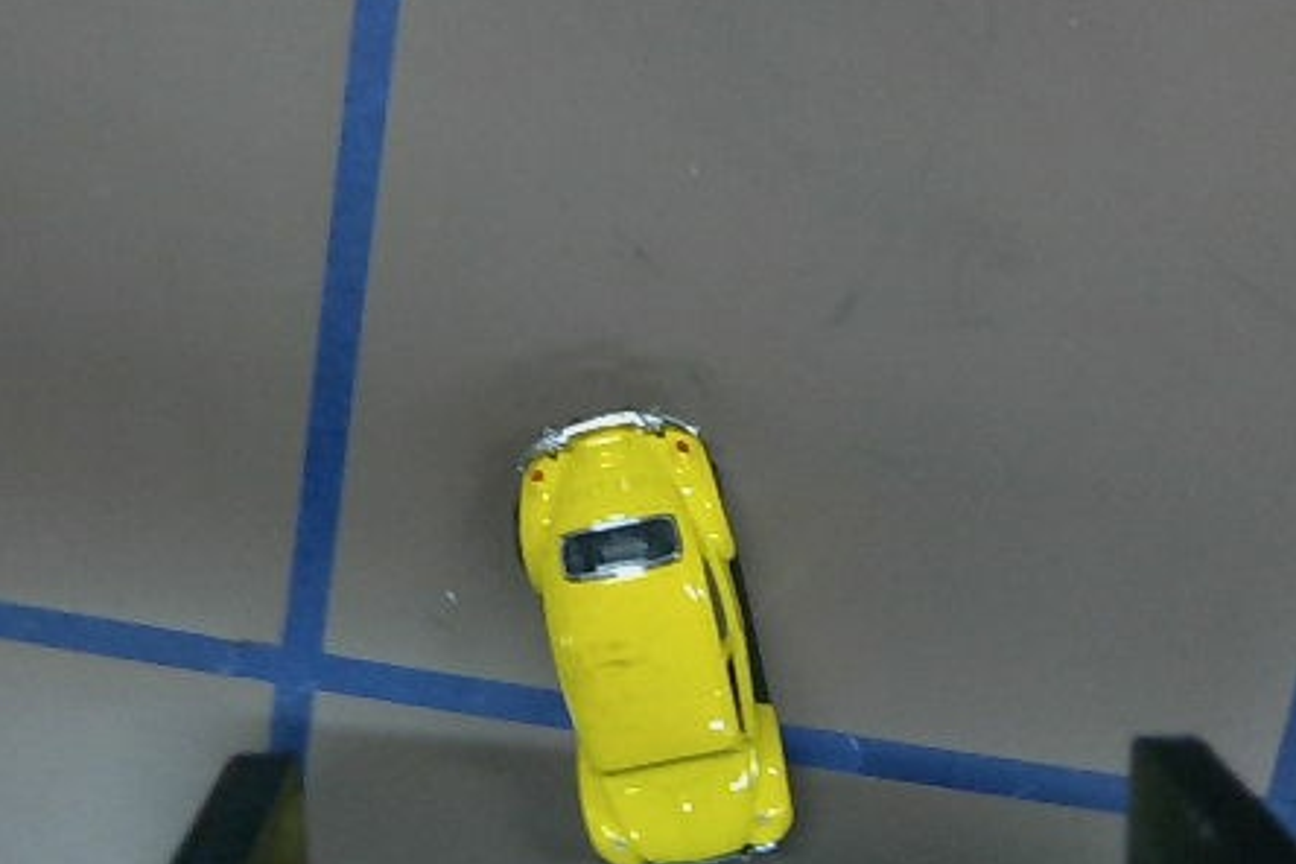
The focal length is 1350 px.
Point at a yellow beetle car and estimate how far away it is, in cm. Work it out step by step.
Location: (623, 532)
Opposite edges: (596, 419), (704, 862)
Size in the image = √((704 - 596)² + (862 - 419)²) = 456 px
True size ≈ 10.4 cm
Distance = focal length · true size / size in the image = 1350 · 10.4 / 456 = 30.8 cm
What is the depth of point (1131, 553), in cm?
31.4
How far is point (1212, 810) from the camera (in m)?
0.127
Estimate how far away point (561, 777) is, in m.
0.333
